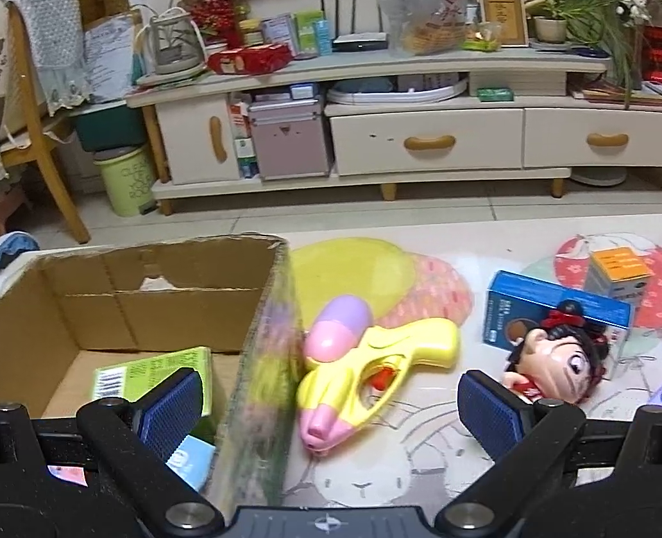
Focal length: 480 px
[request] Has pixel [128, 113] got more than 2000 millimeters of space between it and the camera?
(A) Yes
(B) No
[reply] B
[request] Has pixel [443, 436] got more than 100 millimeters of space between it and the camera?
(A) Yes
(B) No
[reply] A
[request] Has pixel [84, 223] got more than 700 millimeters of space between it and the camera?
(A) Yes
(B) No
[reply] A
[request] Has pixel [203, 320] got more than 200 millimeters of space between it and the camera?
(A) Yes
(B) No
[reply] A
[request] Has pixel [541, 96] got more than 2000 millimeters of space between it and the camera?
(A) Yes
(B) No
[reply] B
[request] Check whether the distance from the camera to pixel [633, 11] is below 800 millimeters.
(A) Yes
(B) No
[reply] B
